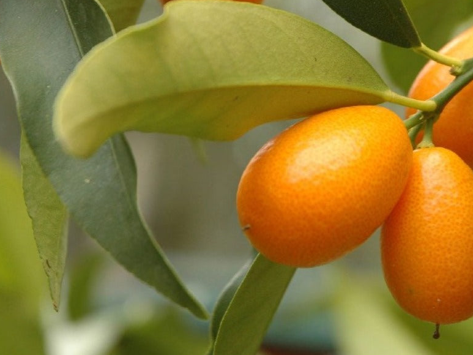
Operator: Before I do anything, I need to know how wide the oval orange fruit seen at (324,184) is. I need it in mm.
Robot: 26 mm
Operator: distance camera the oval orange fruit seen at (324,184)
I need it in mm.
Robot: 252 mm
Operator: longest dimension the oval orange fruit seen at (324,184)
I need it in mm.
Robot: 37 mm
